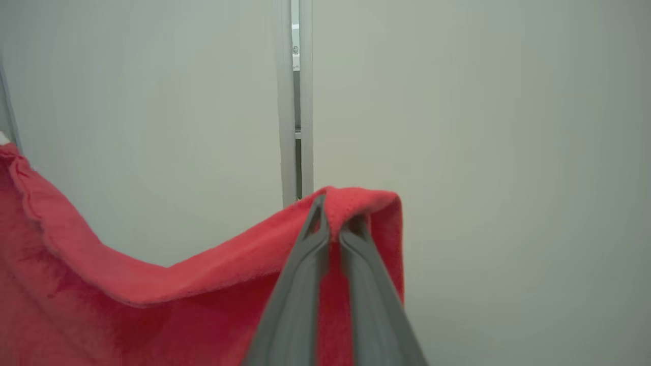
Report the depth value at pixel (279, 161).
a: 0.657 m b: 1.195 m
a

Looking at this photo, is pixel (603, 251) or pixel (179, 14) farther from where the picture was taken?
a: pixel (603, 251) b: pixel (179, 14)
b

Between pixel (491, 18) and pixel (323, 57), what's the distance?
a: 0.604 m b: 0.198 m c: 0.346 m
c

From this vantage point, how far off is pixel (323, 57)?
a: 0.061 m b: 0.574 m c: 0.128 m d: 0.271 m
b

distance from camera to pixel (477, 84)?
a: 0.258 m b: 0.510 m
b

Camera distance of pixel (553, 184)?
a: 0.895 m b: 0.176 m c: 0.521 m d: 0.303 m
c

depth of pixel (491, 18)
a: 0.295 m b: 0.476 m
b

